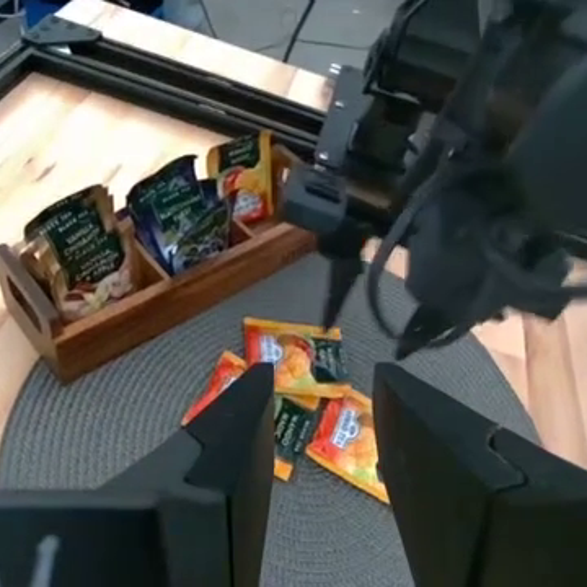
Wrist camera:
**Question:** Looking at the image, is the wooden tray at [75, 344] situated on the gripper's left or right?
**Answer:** left

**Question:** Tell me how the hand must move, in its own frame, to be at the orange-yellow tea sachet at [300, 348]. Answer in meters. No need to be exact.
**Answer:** right: 0.01, then down: 0.11, then forward: 0.26

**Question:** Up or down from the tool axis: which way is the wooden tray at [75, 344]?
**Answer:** down

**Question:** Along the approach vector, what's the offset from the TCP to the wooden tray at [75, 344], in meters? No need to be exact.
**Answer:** 0.19

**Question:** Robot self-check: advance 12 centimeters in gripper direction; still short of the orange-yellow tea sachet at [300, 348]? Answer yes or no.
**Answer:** Yes.

